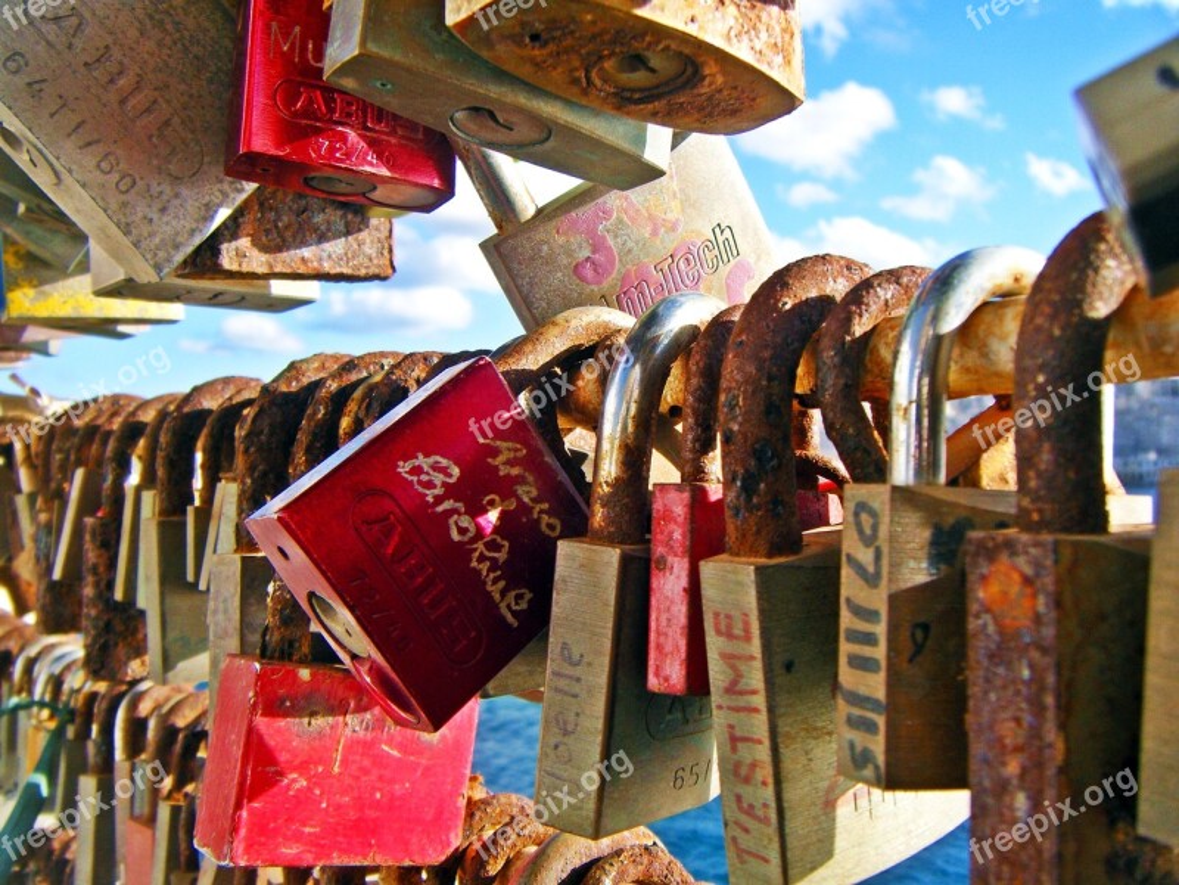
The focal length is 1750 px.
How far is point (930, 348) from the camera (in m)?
0.225
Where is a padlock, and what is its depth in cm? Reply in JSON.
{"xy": [1060, 609], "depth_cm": 20.2}
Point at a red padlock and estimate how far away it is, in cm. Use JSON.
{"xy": [439, 528], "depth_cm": 27.9}
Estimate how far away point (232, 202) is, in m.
0.394
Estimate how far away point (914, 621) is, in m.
0.217
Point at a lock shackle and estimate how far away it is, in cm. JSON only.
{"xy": [1063, 369], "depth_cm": 21.0}
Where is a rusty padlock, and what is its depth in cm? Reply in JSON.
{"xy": [616, 621], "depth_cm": 26.0}
